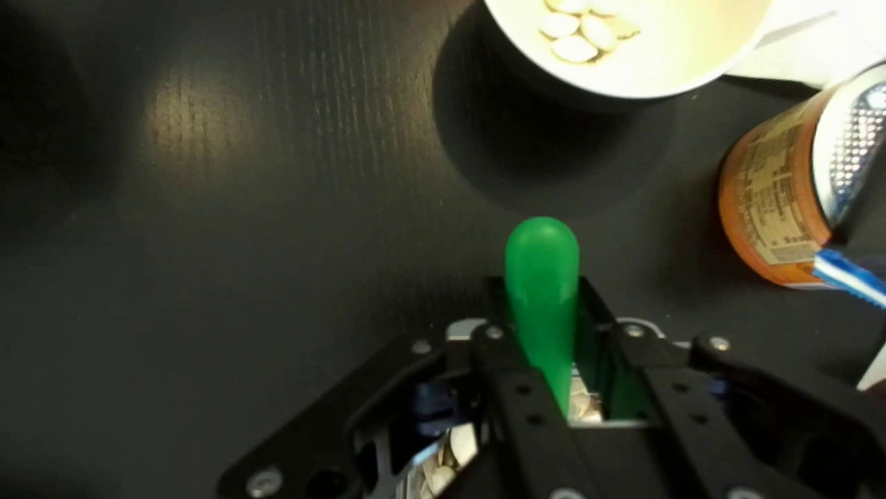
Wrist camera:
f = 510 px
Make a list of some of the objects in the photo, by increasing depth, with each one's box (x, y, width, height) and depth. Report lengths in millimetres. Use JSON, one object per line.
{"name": "blue and white strip", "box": [813, 249, 73, 61], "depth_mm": 163}
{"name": "orange can", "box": [718, 64, 168, 225], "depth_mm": 193}
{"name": "white bowl", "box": [485, 0, 288, 99], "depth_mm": 212}
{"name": "white bean", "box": [539, 12, 41, 28], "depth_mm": 230}
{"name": "white bean", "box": [551, 35, 48, 28], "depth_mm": 231}
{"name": "white bean", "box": [581, 15, 37, 37], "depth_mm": 231}
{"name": "white bean", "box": [603, 16, 37, 24], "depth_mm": 232}
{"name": "white paper napkin", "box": [728, 0, 158, 88], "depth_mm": 245}

